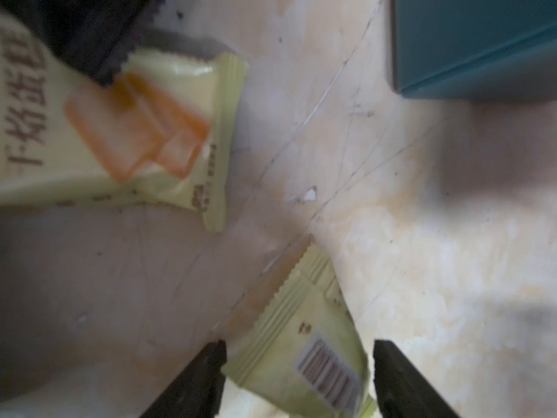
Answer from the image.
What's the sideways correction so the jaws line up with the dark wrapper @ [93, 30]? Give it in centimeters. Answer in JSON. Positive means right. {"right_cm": -4.5}
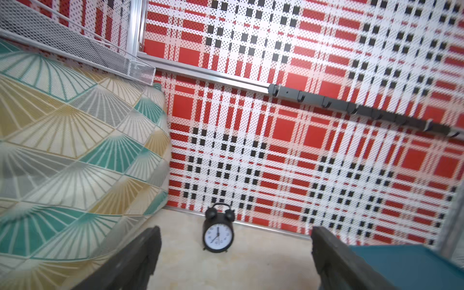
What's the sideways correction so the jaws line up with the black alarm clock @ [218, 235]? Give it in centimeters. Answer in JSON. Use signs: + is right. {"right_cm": -4.3}
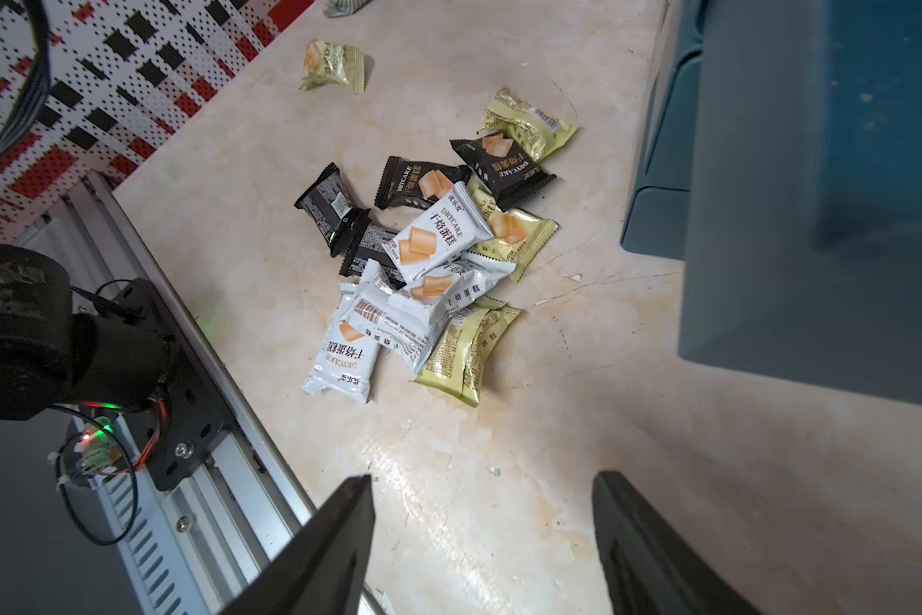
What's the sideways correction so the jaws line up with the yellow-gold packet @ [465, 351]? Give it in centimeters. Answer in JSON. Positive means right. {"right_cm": -1.0}
